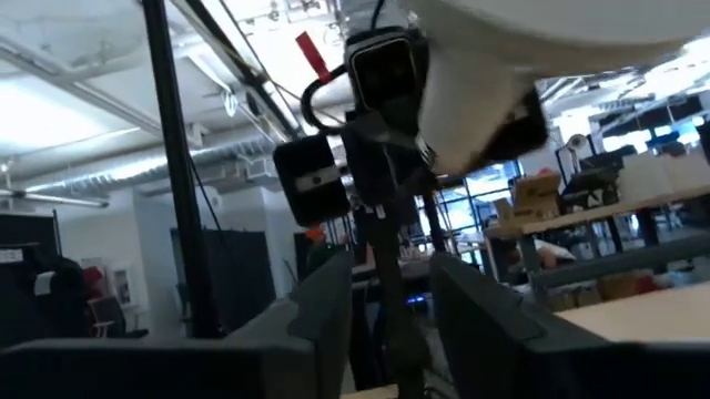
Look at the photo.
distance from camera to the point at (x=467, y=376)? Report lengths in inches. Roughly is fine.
I'd estimate 3 inches.
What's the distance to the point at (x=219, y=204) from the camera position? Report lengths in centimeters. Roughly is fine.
Close to 512 centimeters.
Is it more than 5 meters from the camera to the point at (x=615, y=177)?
No.
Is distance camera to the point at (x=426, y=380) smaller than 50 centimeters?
No.
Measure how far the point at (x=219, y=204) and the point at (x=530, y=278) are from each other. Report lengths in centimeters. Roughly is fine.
About 426 centimeters apart.
